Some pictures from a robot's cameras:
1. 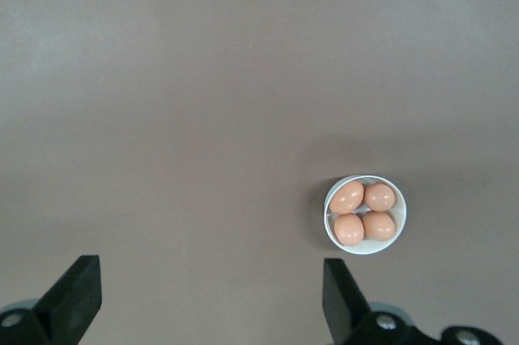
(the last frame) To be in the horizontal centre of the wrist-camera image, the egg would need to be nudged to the left.
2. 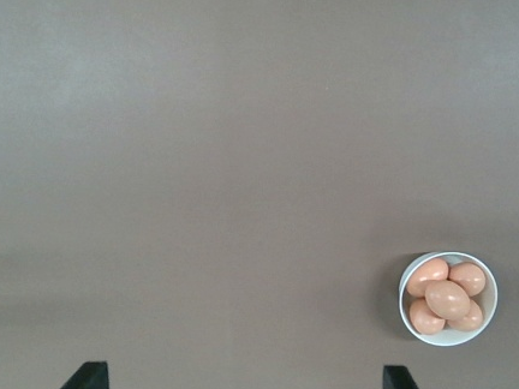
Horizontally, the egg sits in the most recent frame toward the right.
